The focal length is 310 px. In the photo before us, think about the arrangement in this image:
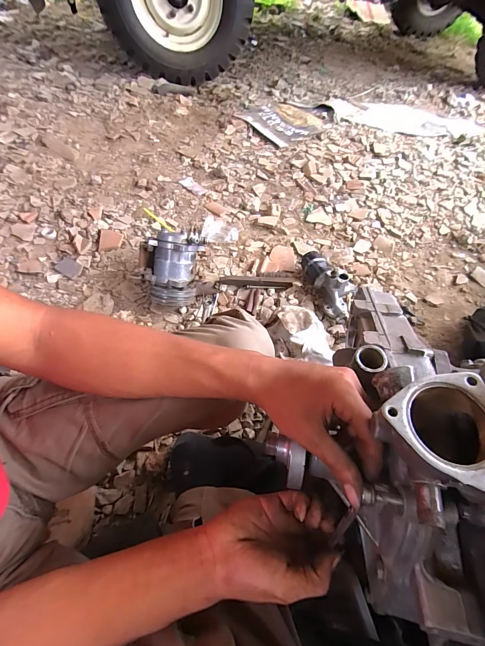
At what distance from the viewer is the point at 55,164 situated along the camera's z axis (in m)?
1.256

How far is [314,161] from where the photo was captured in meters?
1.370

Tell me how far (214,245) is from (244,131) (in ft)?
2.671

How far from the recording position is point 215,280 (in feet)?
3.227

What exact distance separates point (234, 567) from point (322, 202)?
1230 mm

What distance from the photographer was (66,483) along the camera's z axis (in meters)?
0.405

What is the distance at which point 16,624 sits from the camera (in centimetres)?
27.2

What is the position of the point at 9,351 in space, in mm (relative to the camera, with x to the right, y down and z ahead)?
(-213, 24, 291)

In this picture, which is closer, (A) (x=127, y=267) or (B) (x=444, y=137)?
(A) (x=127, y=267)

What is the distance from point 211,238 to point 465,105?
2017mm

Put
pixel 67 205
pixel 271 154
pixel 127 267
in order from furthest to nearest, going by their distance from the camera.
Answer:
pixel 271 154, pixel 67 205, pixel 127 267

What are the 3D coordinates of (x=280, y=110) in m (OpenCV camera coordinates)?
(0.211, -1.174, 1.602)

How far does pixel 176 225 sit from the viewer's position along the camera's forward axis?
3.678 feet

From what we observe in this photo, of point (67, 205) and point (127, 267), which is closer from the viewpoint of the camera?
point (127, 267)

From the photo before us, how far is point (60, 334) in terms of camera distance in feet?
1.004

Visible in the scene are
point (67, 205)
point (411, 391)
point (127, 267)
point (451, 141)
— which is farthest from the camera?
point (451, 141)

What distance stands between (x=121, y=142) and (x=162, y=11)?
81.0 centimetres

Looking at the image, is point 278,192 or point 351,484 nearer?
point 351,484

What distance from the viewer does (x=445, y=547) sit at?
263mm

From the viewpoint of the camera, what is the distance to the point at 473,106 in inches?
70.69

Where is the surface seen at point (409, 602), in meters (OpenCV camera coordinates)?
(0.138, 0.228, 0.262)

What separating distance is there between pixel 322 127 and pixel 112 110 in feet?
3.549

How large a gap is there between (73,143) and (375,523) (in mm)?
1684
